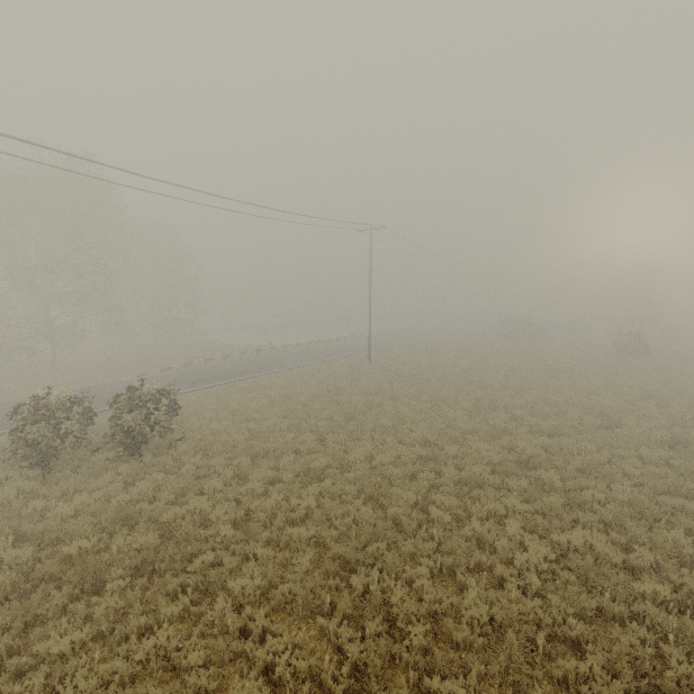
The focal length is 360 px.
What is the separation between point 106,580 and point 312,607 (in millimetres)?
4377

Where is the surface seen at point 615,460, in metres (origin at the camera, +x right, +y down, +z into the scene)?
(9.37, 3.99, 12.64)

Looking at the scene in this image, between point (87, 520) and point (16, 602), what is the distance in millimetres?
2535

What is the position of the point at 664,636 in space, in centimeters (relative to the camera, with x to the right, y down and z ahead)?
(537, 491, 614)

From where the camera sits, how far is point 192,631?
6.33 m

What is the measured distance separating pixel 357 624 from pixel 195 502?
5335 mm

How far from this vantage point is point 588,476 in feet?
39.1

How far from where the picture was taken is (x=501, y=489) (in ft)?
34.5

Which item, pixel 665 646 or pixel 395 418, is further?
pixel 395 418

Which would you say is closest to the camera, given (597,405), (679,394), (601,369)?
(597,405)

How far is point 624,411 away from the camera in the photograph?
716 inches

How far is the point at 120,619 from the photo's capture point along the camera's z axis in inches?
266

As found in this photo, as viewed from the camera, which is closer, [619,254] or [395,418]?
[395,418]

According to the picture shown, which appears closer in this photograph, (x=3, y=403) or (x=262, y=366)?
(x=3, y=403)

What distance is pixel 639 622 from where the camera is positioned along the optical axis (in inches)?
257

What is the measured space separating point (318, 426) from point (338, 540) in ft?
22.7

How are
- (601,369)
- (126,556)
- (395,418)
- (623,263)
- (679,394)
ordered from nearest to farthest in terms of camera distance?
(126,556) → (395,418) → (679,394) → (601,369) → (623,263)

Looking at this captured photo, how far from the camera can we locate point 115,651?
5.90 meters

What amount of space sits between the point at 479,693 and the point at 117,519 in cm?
878

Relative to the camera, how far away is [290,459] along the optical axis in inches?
500
